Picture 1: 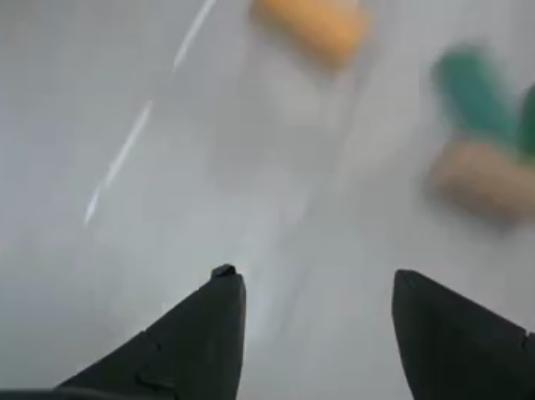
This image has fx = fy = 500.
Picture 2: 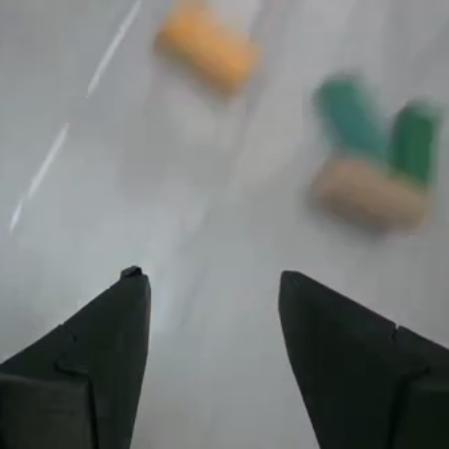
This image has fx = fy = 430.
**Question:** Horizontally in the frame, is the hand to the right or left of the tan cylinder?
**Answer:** left

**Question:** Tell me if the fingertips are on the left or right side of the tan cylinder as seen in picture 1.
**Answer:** left

